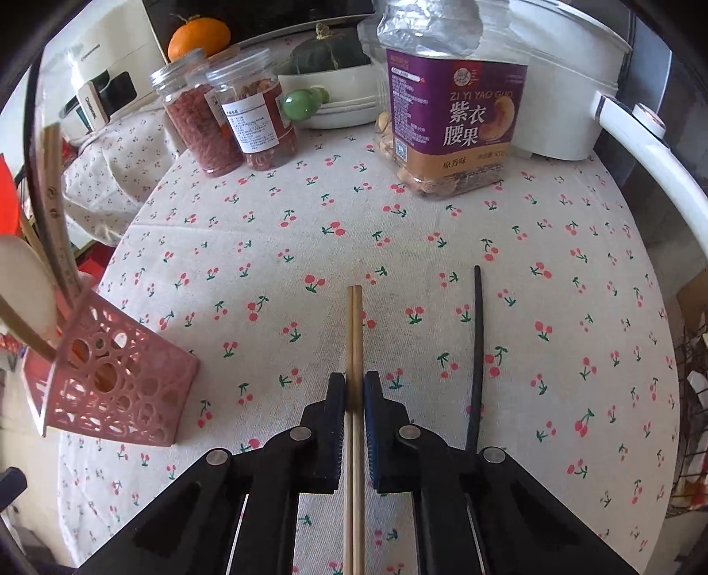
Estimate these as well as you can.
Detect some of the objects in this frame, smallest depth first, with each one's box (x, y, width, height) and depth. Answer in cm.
- black chopstick: [465, 265, 19, 188], 12.5 cm
- white bowl: [278, 64, 99, 40], 18.7 cm
- clear plastic food jar: [207, 48, 90, 123], 19.7 cm

